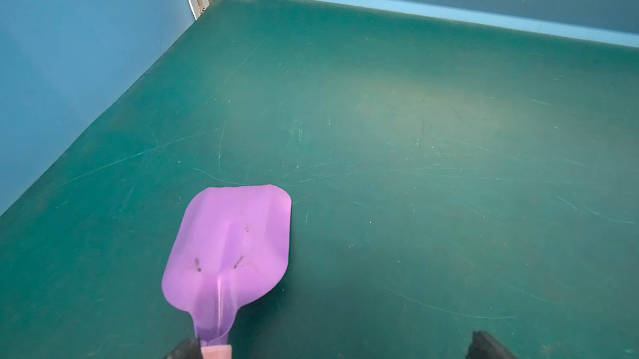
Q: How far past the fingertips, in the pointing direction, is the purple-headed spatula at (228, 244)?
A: 7.0 cm forward.
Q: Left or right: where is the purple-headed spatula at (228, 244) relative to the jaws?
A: I'd say left.
